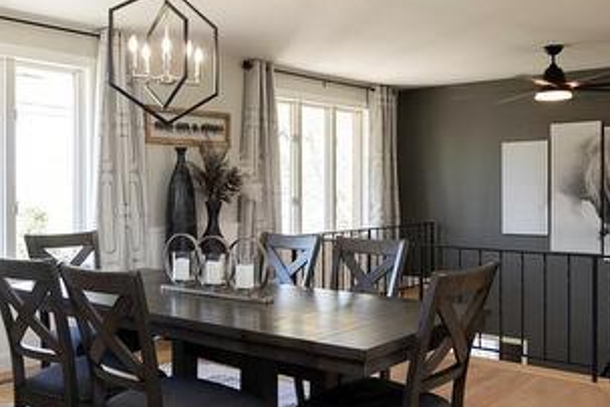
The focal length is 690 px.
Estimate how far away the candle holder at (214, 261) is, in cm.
337.5
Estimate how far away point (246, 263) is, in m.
3.217
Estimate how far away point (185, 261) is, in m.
3.443
